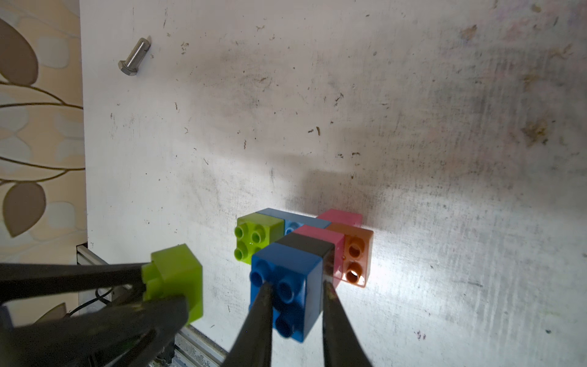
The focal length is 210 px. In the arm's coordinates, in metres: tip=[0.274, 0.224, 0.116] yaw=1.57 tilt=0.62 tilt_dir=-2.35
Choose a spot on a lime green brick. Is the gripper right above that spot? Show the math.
Lime green brick: at (260, 228)
Going straight down, the gripper lands at: (299, 296)
Error right in the image ≈ -0.059 m
Error up in the image ≈ 0.011 m
Image right, in the arm's axes = (cos(yaw), sin(yaw)) = (cos(1.57), sin(1.57)) = (0.001, 1.000)
Image up, in the arm's axes = (-sin(yaw), cos(yaw)) = (-1.000, 0.001)
Move = error right · image right + error up · image up = -0.059 · (0.001, 1.000) + 0.011 · (-1.000, 0.001) = (-0.011, -0.059) m
Target = tip + move = (0.274, 0.224) + (-0.011, -0.059) = (0.263, 0.165) m
Length of the move = √((-0.011)² + (-0.059)²) = 0.060 m
Lined up (within 0.02 m)? 0.060 ≥ 0.02, so no
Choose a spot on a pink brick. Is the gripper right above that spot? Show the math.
Pink brick: at (319, 233)
Going straight down, the gripper lands at: (299, 296)
Error right in the image ≈ -0.009 m (measured in the arm's xy plane; from this camera angle, the point appears right of the landing spot)
Error up in the image ≈ 0.015 m
Image right, in the arm's axes = (cos(yaw), sin(yaw)) = (cos(1.57), sin(1.57)) = (0.001, 1.000)
Image up, in the arm's axes = (-sin(yaw), cos(yaw)) = (-1.000, 0.001)
Move = error right · image right + error up · image up = -0.009 · (0.001, 1.000) + 0.015 · (-1.000, 0.001) = (-0.015, -0.009) m
Target = tip + move = (0.274, 0.224) + (-0.015, -0.009) = (0.259, 0.215) m
Length of the move = √((-0.015)² + (-0.009)²) = 0.017 m
Lined up (within 0.02 m)? 0.017 < 0.02, so yes
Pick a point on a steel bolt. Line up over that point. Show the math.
Steel bolt: at (129, 66)
Going straight down, the gripper lands at: (299, 296)
Error right in the image ≈ -0.370 m
Error up in the image ≈ 0.211 m
Image right, in the arm's axes = (cos(yaw), sin(yaw)) = (cos(1.57), sin(1.57)) = (0.001, 1.000)
Image up, in the arm's axes = (-sin(yaw), cos(yaw)) = (-1.000, 0.001)
Move = error right · image right + error up · image up = -0.370 · (0.001, 1.000) + 0.211 · (-1.000, 0.001) = (-0.211, -0.370) m
Target = tip + move = (0.274, 0.224) + (-0.211, -0.370) = (0.063, -0.146) m
Length of the move = √((-0.211)² + (-0.370)²) = 0.426 m
Lined up to begin with (within 0.02 m)? 0.426 ≥ 0.02, so no
